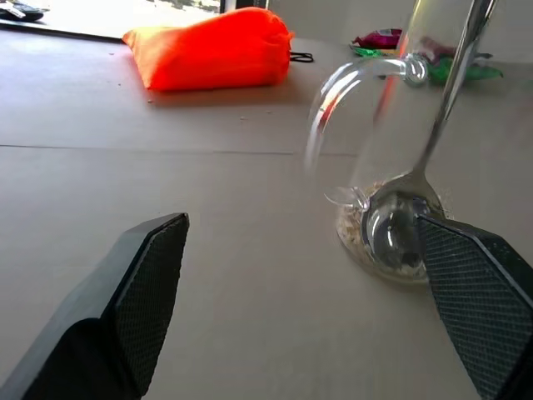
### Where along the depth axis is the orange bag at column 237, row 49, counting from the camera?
approximately 32.8 cm

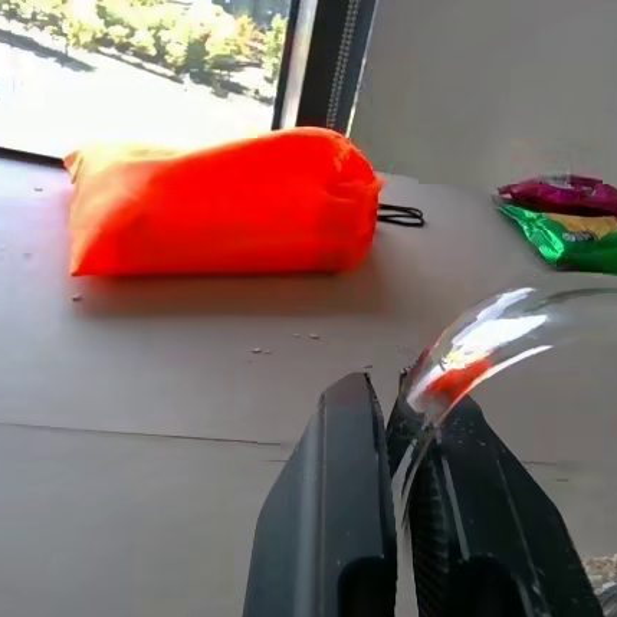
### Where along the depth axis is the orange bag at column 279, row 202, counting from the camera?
approximately 29.2 cm

